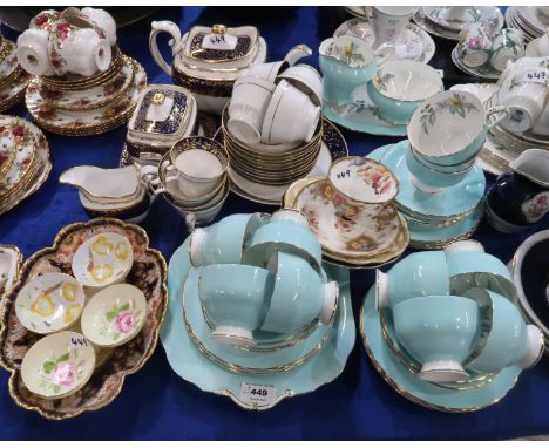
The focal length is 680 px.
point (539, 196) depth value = 91.2 cm
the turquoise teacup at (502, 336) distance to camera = 70.8 cm
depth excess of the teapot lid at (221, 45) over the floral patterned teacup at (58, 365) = 23.2 cm
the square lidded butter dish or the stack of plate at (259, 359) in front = The stack of plate
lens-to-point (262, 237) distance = 73.9 cm
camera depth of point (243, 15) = 133.4 cm
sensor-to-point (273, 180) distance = 95.9 cm
